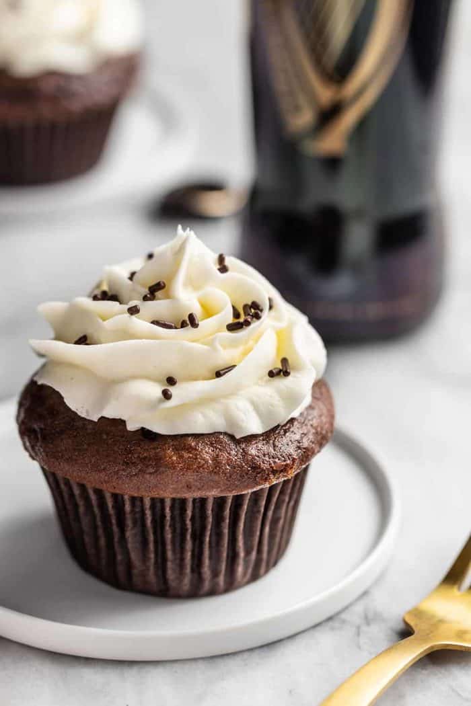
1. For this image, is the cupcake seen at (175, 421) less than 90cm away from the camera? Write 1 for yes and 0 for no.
1
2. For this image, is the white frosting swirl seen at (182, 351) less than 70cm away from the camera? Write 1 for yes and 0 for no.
1
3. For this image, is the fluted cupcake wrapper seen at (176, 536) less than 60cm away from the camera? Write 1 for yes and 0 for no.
1
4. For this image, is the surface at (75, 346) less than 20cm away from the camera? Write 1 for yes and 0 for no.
0
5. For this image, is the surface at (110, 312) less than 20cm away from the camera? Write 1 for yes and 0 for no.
0
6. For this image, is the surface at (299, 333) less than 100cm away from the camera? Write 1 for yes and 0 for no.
1
